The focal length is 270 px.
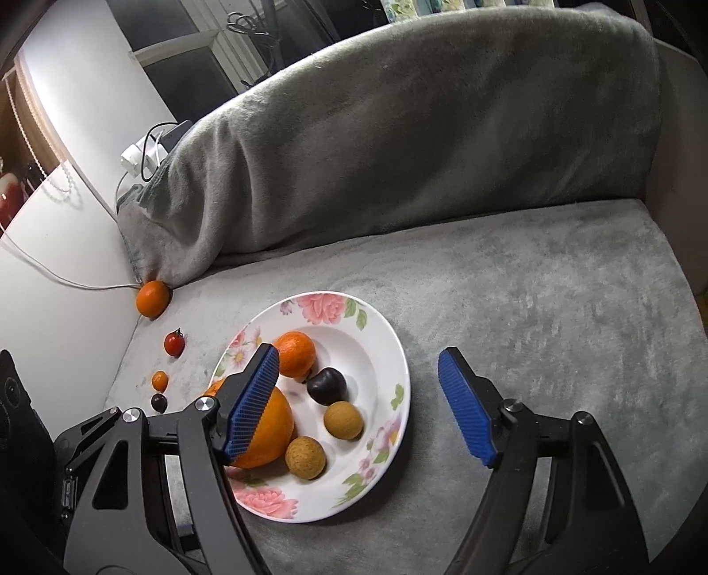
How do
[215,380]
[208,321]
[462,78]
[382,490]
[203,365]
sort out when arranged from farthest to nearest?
[208,321]
[203,365]
[215,380]
[462,78]
[382,490]

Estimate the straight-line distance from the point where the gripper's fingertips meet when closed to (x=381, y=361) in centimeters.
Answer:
4.7

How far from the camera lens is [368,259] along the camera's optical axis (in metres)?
0.272

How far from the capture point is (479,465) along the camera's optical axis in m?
0.117

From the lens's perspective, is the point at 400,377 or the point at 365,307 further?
the point at 365,307

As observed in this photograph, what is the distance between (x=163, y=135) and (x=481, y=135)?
1.514ft

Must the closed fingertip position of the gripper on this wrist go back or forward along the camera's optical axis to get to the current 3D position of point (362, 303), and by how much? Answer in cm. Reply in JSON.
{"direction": "forward", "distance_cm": 6.8}

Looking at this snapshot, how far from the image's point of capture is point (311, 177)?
0.250 m

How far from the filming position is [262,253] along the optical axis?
1.204ft

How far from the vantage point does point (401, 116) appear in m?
0.192

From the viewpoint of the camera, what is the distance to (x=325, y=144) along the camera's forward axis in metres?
0.223

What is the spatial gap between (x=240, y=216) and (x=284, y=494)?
0.966 ft

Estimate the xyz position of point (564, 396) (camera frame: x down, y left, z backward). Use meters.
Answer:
(0.071, -0.127, -0.119)

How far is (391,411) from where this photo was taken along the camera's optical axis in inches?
5.59

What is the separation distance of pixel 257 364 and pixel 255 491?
4.92 inches

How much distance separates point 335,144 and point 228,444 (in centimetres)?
23.2

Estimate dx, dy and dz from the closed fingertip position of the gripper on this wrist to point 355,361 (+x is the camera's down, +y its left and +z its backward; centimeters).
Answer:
(2.3, 0.2, -6.3)

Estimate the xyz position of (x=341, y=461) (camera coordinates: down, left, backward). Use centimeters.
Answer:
(11.5, 1.0, -14.4)

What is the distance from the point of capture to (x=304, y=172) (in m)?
0.247

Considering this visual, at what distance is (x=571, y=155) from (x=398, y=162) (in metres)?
0.164

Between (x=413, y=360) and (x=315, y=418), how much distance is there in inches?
3.30

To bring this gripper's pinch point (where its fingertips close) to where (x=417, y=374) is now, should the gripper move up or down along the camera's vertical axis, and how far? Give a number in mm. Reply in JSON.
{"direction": "down", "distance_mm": 29}

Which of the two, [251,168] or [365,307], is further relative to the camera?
[251,168]

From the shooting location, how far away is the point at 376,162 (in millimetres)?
230

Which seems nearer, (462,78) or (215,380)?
(462,78)

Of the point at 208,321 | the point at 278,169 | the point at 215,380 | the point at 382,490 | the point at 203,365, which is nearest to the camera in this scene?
the point at 382,490

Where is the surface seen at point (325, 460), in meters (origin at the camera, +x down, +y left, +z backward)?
(0.121, 0.021, -0.151)
